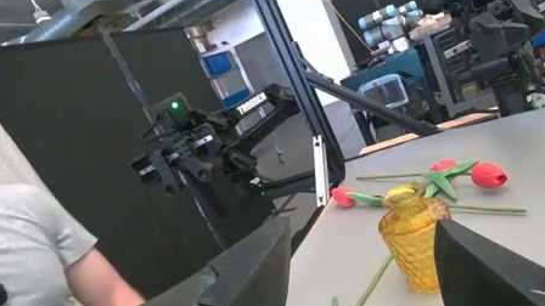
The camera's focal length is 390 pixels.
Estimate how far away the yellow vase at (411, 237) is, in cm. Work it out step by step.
True span: about 9.2 cm
Opposite edges: (406, 276), (419, 184)
Span in the image = sqrt((419 - 406)^2 + (276 - 184)^2) = 93 px
Distance = focal length * true span / span in the image = 390 * 9.2 / 93 = 38.6 cm
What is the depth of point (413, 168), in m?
0.685
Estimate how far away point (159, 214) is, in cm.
235.5
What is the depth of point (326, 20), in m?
4.271
